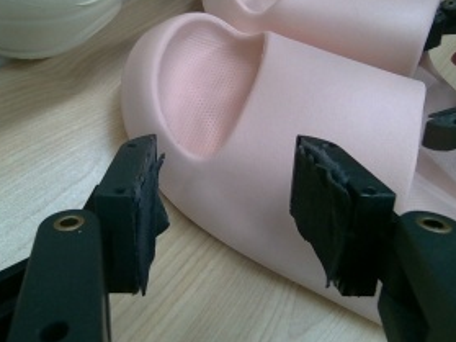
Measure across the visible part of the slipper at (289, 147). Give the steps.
Actual size ≈ 10.7 cm
Edges: (238, 249), (335, 56)
Apparent size = √((335 - 238)² + (249 - 56)²) = 216 px
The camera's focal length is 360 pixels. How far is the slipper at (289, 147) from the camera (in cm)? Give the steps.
Distance from the camera = focal length · actual size / apparent size = 360 · 10.7 / 216 = 17.8 cm
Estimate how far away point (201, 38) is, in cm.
19.1
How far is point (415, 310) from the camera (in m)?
0.07
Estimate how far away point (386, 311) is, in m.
0.07
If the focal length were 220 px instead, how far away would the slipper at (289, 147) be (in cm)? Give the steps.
Distance from the camera = focal length · actual size / apparent size = 220 · 10.7 / 216 = 10.9 cm
